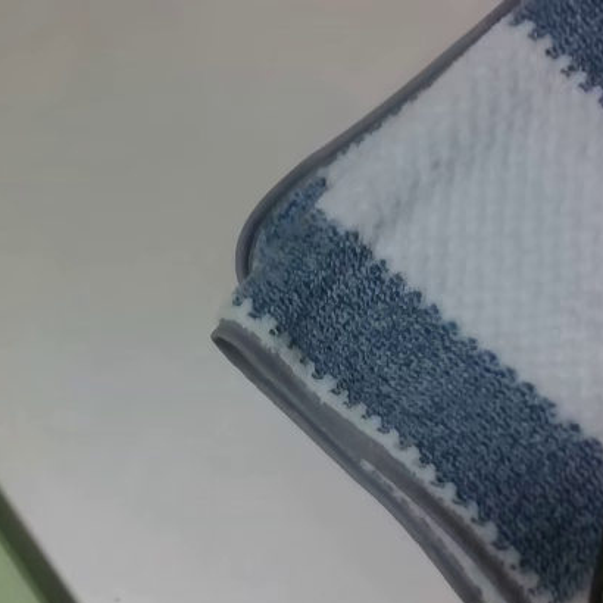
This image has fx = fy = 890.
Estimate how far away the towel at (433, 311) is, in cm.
33.4
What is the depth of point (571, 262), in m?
0.310
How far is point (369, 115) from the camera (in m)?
0.357
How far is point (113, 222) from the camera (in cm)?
39.2
